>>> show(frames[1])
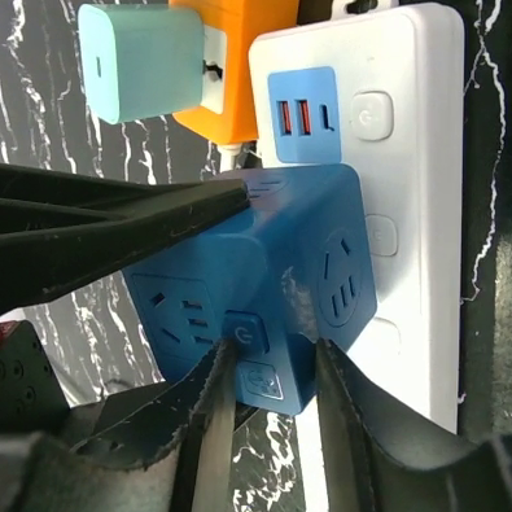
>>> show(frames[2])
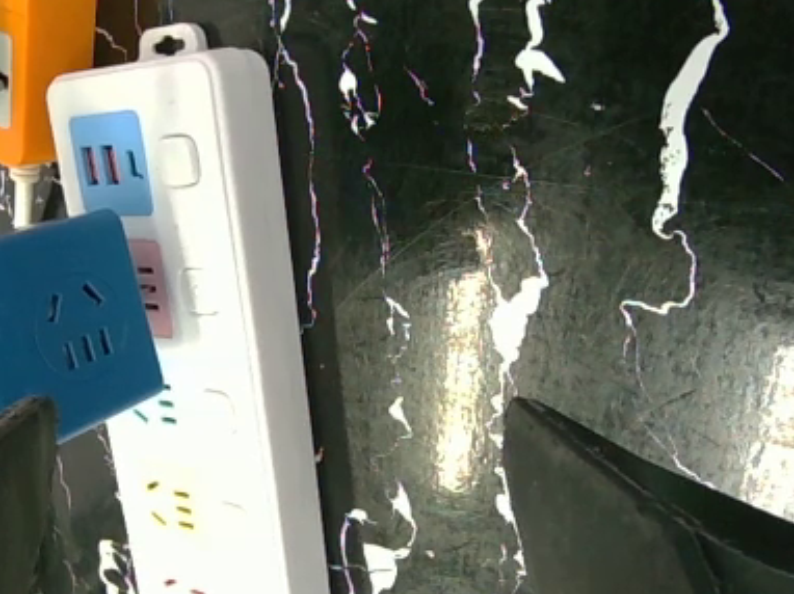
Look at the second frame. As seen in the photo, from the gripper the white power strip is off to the left.
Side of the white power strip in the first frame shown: right.
